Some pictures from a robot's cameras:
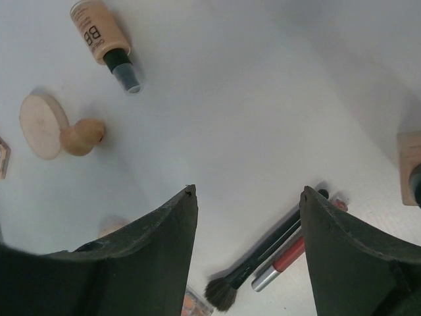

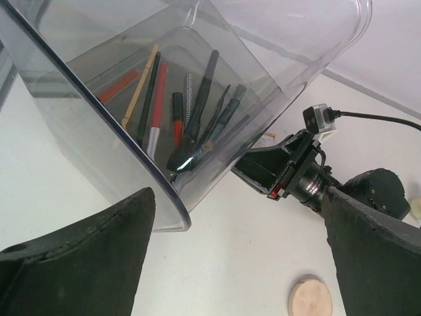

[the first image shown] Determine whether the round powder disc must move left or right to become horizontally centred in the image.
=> Right
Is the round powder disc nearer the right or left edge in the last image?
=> Right
